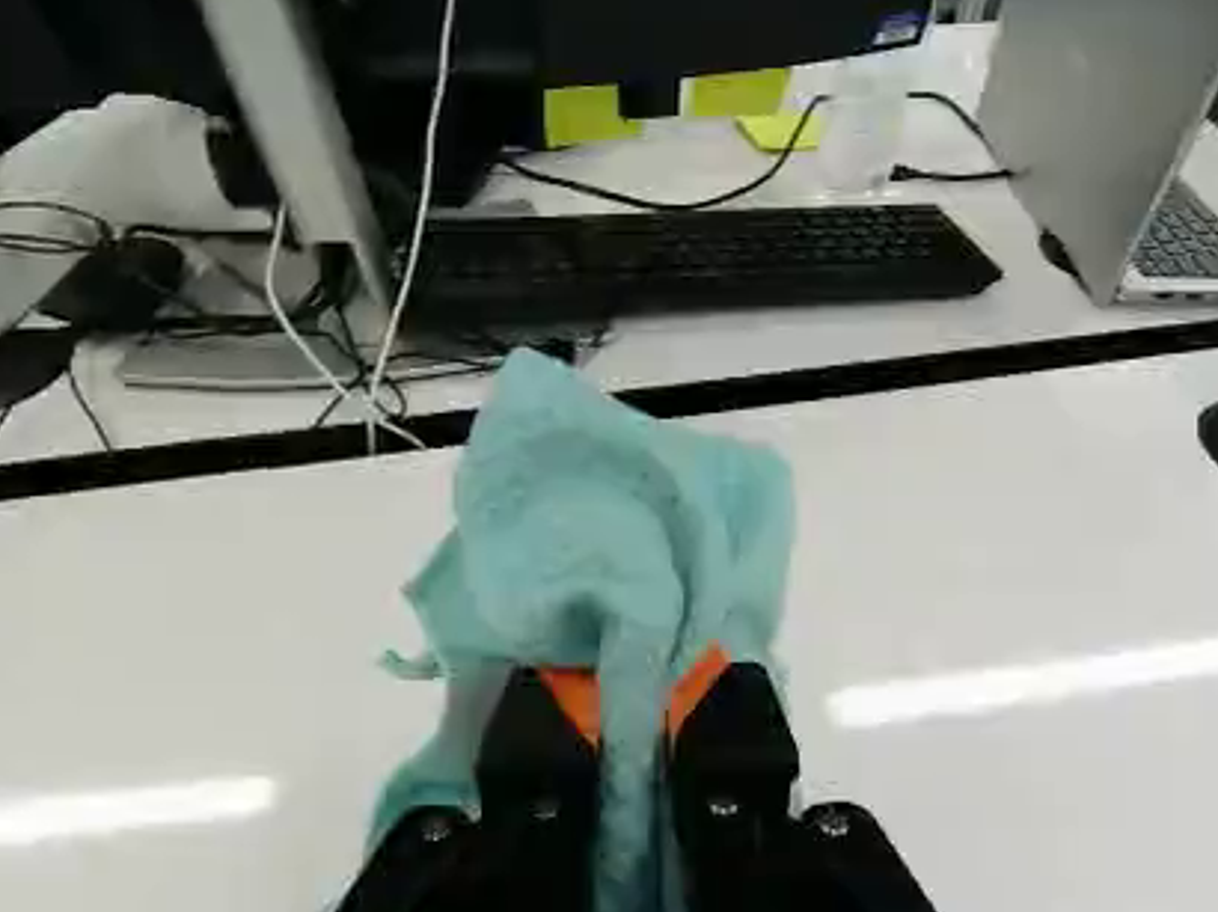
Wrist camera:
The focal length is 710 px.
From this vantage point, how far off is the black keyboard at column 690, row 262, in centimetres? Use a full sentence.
Relative to the camera, the black keyboard at column 690, row 262 sits at a depth of 52 cm.

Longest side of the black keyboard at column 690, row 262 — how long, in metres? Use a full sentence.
The real-world length of the black keyboard at column 690, row 262 comes to approximately 0.42 m.

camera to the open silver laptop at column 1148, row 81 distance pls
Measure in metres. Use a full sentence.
The distance from the camera to the open silver laptop at column 1148, row 81 is 0.46 m.

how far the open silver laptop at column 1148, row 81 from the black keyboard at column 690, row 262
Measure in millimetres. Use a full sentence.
The real-world distance between the open silver laptop at column 1148, row 81 and the black keyboard at column 690, row 262 is approximately 319 mm.

